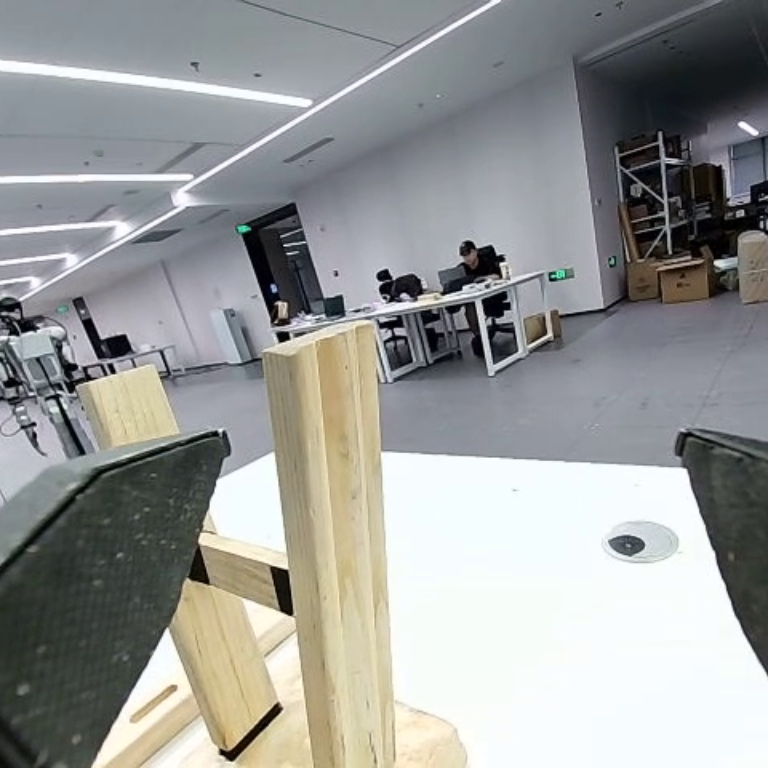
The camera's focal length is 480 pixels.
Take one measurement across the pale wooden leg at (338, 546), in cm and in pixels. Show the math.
True size ≈ 3.6 cm
Edge pixels: (289, 549), (383, 544)
Size in the image = √((383 − 289)² + (549 − 544)²) = 94 px
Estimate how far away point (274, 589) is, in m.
0.221
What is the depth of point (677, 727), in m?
0.252
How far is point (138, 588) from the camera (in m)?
0.080
